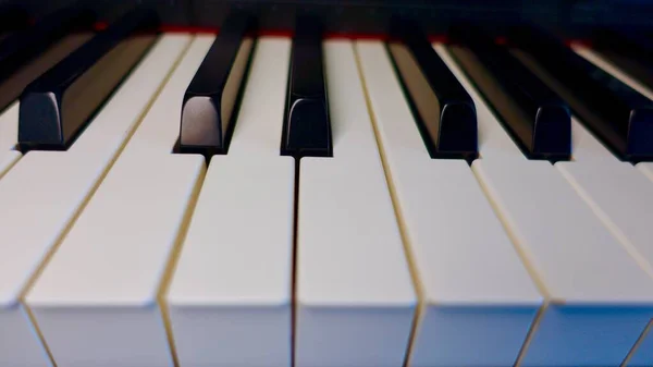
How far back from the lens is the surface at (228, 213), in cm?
16.3
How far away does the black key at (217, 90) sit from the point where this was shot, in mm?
196
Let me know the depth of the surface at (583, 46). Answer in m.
0.275
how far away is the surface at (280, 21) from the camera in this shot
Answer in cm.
26.8
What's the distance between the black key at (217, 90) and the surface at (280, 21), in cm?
8.4
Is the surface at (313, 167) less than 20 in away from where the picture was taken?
Yes
